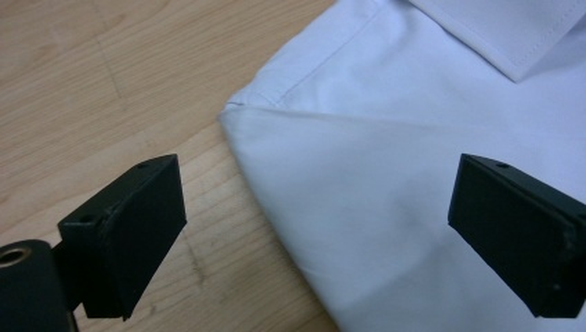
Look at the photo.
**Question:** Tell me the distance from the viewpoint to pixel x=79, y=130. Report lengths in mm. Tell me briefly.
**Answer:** It's about 157 millimetres away.

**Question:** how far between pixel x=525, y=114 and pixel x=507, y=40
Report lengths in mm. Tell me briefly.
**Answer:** approx 38 millimetres

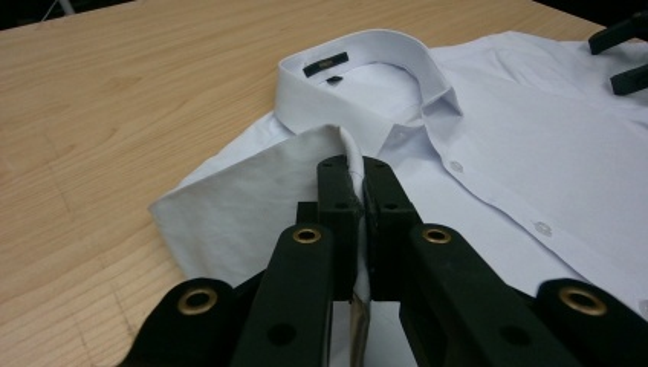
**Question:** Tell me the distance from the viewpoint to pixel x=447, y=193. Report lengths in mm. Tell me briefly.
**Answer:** It's about 251 millimetres away.

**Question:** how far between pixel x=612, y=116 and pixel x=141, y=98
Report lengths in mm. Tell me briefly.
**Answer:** approx 455 millimetres

